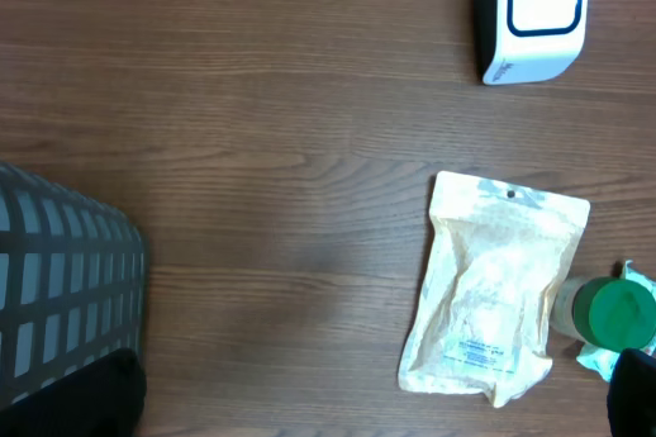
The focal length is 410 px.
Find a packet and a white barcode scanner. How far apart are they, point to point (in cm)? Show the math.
Packet: at (508, 227), depth ≈ 41.9 cm
White barcode scanner: at (531, 31), depth ≈ 38.5 cm
Difference across the image ≈ 18.5 cm
Depth difference = 41.9 - 38.5 = 3.4 cm
Straight-line distance = sqrt(difference across the image^2 + depth difference^2) = sqrt(18.5^2 + 3.4^2) = 18.8 cm
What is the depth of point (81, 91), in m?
0.419
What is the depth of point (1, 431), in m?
0.060
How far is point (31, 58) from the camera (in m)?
0.418
